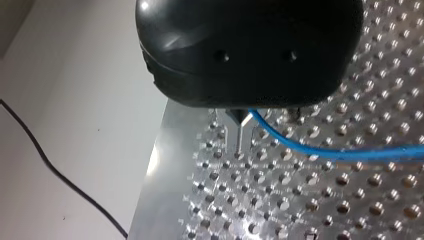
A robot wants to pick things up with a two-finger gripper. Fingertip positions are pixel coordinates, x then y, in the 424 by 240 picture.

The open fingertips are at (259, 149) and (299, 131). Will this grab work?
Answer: Yes

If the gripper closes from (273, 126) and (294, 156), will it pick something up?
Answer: Yes

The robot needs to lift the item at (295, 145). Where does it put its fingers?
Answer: [[264, 136], [378, 134]]

